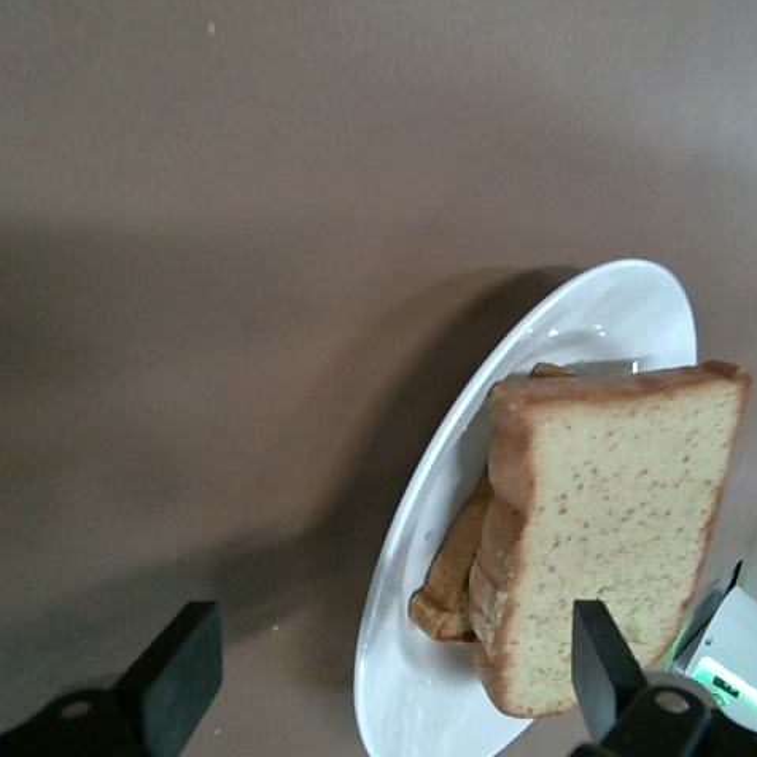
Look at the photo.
- Image up/down needed from the gripper axis for the bread at pixel column 606, row 469: Up
- the bread at pixel column 606, row 469 forward distance from tips along the gripper's axis: 1.6 in
- the plate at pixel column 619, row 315 from gripper fingertips: 5.7 in
- the bread at pixel column 606, row 469 left-right relation to gripper: Right
